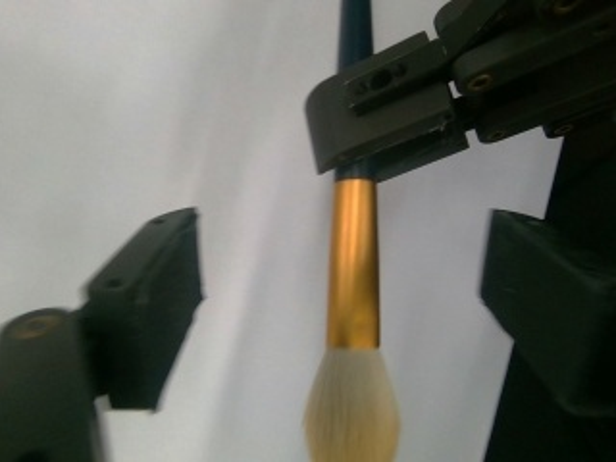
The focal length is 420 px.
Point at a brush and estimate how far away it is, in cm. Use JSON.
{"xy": [353, 414], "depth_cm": 10.8}
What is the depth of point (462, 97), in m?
0.12
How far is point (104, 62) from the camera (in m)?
0.18
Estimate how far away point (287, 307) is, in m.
0.20
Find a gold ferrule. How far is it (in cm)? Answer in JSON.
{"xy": [355, 255], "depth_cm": 11.7}
